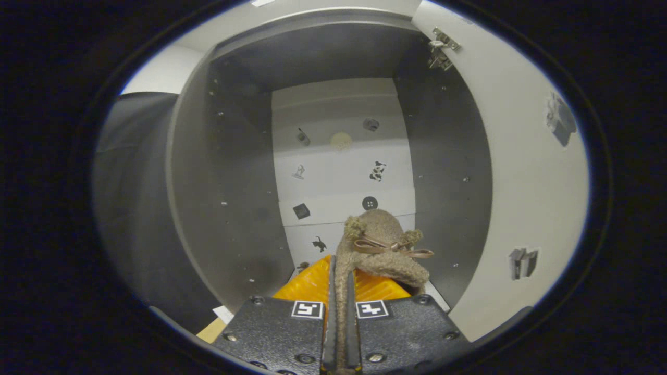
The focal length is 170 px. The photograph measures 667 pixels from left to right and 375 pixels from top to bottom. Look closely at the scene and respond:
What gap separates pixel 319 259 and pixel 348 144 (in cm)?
35.8

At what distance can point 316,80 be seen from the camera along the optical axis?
15.21 inches

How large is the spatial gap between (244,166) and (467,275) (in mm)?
440

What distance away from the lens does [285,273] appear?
1.228ft

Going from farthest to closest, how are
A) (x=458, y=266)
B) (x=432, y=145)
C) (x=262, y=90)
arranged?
(x=262, y=90) → (x=432, y=145) → (x=458, y=266)

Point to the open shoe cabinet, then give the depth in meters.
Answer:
(235,172), 0.254 meters

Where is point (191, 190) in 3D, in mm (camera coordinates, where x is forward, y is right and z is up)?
(154, -182, 6)

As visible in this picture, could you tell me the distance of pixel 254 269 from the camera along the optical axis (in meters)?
0.256

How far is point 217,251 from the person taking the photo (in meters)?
0.182

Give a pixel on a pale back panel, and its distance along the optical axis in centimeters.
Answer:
[339,172], 41.4 centimeters

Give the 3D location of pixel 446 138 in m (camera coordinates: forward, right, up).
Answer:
(0.225, 0.178, 0.104)

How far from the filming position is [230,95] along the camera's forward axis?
8.51 inches

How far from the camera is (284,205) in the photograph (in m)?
0.424

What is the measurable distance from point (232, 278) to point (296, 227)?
248 mm

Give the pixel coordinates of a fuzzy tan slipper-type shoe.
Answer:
(383, 245)

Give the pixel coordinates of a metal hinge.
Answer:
[441, 49]

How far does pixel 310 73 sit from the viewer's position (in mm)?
329

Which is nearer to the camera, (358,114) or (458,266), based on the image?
(458,266)

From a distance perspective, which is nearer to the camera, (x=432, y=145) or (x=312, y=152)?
(x=432, y=145)

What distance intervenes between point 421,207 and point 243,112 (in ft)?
1.516

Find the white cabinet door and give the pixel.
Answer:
(521, 183)

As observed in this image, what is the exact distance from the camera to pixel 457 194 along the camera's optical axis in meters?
0.222
